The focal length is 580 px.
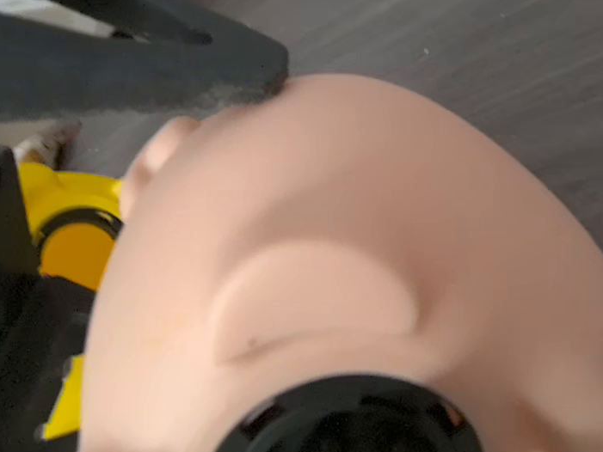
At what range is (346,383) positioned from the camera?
3.50 inches

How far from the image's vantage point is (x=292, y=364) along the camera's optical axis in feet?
0.289

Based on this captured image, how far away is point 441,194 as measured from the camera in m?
0.094

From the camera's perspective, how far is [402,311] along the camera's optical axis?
8.6cm

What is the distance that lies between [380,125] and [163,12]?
0.149 feet

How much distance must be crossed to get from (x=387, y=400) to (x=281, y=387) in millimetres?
16

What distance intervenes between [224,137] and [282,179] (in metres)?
0.016

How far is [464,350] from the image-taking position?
0.089 meters

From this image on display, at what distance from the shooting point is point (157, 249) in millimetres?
101

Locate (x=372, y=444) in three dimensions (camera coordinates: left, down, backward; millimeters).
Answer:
(-11, 30, -92)

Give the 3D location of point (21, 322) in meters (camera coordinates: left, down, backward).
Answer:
(0.079, 0.024, -0.186)

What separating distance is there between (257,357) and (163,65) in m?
0.046

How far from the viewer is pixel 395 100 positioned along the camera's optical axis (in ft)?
0.340

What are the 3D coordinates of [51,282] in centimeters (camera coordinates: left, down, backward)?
(7.5, 1.4, -19.5)

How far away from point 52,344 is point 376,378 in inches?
4.93

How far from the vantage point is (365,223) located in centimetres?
8.8

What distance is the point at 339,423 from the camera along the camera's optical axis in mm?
93
